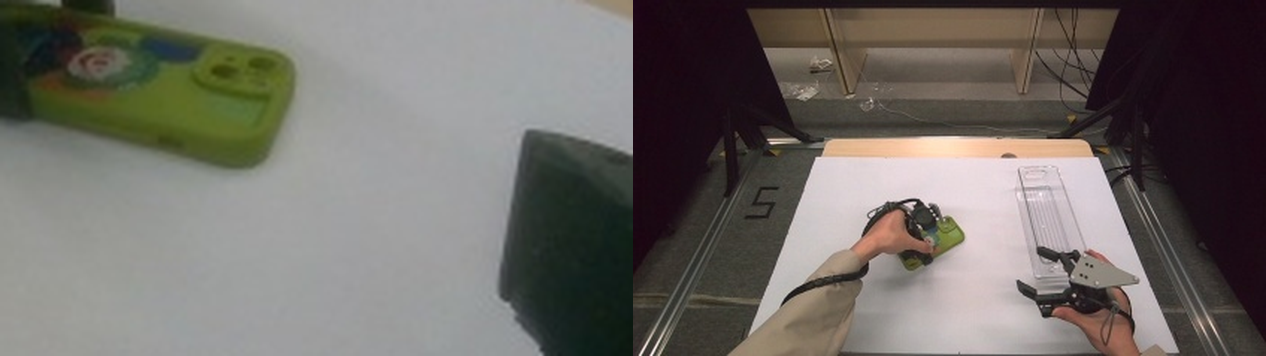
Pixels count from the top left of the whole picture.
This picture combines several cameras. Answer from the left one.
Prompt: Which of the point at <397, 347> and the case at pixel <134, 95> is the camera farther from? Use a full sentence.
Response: From the camera's viewpoint, the farther of the point at <397, 347> and the case at pixel <134, 95> is the case at pixel <134, 95>.

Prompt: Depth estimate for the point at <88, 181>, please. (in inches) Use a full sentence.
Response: Relative to the camera, the point at <88, 181> sits at a depth of 11 in.

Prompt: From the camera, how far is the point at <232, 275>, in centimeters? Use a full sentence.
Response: The camera is separated from the point at <232, 275> by 25 cm.

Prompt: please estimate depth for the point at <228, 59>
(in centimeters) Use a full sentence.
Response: The point at <228, 59> appears at a camera distance of 32 cm.

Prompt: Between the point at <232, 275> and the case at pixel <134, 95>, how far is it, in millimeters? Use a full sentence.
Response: A string stretched from the case at pixel <134, 95> to the point at <232, 275> would measure 90 mm.

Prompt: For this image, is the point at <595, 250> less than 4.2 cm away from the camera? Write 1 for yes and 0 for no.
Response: 0

